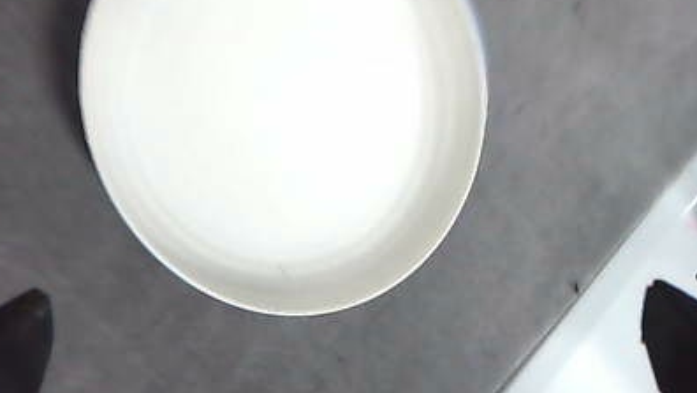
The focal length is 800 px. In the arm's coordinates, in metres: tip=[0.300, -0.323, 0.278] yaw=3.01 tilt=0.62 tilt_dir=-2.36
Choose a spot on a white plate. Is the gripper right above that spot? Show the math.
White plate: pixel (287, 88)
Where the gripper would land: (124, 247)
Offset right in the picture ≈ 0.073 m
Offset up in the picture ≈ 0.075 m
Picture right, in the arm's axes = (cos(yaw), sin(yaw)) = (cos(3.01), sin(3.01)) = (-0.991, 0.131)
Picture up, in the arm's axes = (-sin(yaw), cos(yaw)) = (-0.131, -0.991)
Move = offset right * picture right + offset up * picture up = 0.073 * (-0.991, 0.131) + 0.075 * (-0.131, -0.991) = (-0.082, -0.065) m
New position = tip + move = (0.300, -0.323) + (-0.082, -0.065) = (0.218, -0.388) m
Distance to move = sqrt((-0.082)^2 + (-0.065)^2) = 0.105 m
Lined up (within 0.02 m)? 0.105 >= 0.02, so no
